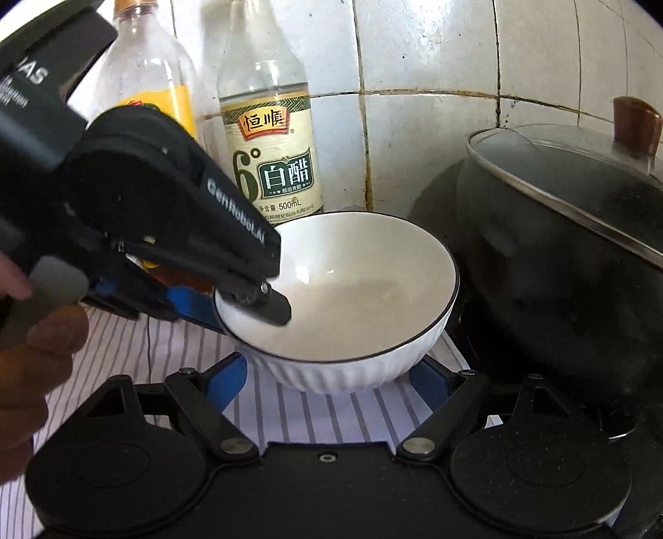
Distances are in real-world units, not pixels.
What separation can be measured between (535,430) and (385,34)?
0.283 m

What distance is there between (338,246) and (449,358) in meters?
0.097

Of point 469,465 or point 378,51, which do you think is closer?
point 469,465

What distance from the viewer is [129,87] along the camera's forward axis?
15.2cm

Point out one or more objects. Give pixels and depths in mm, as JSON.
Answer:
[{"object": "white bowl", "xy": [356, 299], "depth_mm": 171}, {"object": "striped cloth", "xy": [289, 414], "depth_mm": 158}, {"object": "tiles", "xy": [435, 49], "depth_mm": 201}]

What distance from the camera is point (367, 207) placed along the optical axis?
289 mm

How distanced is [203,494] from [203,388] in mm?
58

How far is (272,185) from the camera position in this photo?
7.74 inches

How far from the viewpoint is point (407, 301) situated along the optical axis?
0.153 meters

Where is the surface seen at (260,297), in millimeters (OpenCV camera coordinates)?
(-32, 4, 142)

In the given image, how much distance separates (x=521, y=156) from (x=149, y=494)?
0.918 feet

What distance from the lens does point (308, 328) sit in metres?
0.163

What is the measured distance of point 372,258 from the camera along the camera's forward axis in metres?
0.174

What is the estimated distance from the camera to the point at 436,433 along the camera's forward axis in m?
0.061

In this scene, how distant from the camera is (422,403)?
153 millimetres

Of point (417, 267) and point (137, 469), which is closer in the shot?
point (137, 469)

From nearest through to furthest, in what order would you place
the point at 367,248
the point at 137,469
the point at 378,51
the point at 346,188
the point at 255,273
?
the point at 137,469, the point at 255,273, the point at 367,248, the point at 378,51, the point at 346,188

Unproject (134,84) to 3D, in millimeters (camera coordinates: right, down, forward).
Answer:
(-139, -146, 151)
